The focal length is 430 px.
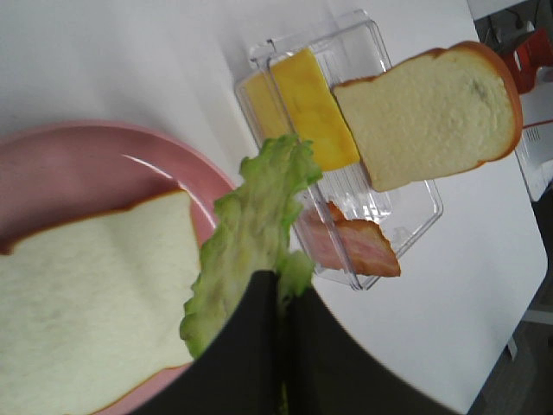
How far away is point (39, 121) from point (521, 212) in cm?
61.4

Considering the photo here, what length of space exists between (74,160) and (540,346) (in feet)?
9.170

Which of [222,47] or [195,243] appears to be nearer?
[195,243]

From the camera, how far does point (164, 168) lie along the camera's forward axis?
0.270 meters

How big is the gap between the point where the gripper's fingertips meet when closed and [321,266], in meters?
0.239

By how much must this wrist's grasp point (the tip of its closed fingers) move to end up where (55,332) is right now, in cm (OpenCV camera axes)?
(-10.8, 4.0, 9.3)

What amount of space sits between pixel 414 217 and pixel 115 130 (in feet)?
0.955

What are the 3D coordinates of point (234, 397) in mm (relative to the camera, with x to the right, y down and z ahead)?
(-6, 31, 63)

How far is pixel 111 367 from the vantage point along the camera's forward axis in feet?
0.751

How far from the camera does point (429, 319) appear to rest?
455mm

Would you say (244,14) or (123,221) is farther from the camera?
(244,14)

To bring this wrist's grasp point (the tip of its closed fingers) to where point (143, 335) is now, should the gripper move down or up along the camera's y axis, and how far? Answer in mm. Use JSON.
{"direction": "down", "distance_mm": 50}

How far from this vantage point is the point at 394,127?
367 mm

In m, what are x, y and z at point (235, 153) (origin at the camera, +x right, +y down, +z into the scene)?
(-0.030, -0.027, 0.324)

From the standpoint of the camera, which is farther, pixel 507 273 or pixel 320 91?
pixel 507 273

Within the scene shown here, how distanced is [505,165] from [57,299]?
585 millimetres

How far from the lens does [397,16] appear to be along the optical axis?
477 millimetres

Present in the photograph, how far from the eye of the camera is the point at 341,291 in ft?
1.243

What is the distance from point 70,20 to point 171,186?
0.382ft

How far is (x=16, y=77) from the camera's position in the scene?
240 mm

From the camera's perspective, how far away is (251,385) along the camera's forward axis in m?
0.067

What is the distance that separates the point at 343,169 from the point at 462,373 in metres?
0.283

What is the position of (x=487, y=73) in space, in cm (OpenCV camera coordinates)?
(15.7, -8.4, 31.7)

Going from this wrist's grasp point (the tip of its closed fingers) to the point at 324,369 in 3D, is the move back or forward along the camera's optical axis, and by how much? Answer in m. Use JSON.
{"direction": "back", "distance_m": 0.050}

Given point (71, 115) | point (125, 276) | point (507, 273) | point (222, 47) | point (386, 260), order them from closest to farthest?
1. point (125, 276)
2. point (71, 115)
3. point (386, 260)
4. point (222, 47)
5. point (507, 273)

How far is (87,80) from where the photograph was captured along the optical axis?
0.264 m

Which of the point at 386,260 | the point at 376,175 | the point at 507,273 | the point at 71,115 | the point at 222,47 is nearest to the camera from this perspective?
the point at 71,115
